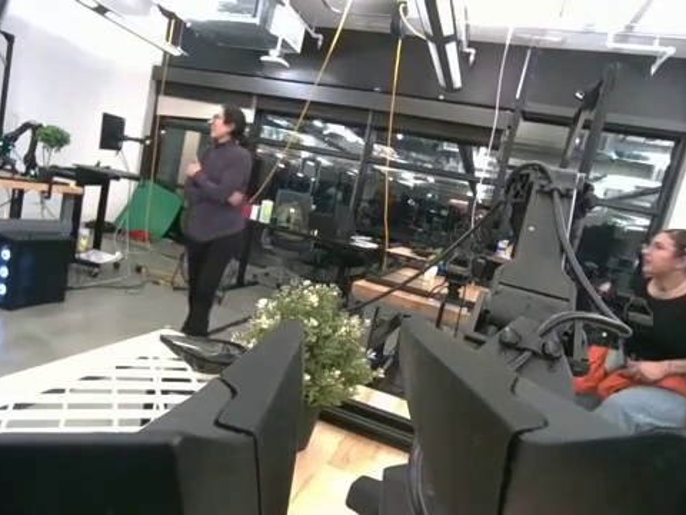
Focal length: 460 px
What depth does the camera see the surface at (665, 165) at (m)? Digits only.
=> 3.89
The surface at (26, 435) vs the surface at (520, 394), which is nearer the lens?
=> surface at (26, 435)
How far off is the surface at (313, 57) from whoever took this picture (m)? Digits only.
=> 4.85
How far does the surface at (9, 219) lie from the point of view of this shot (m)? Digits only.
=> 3.22
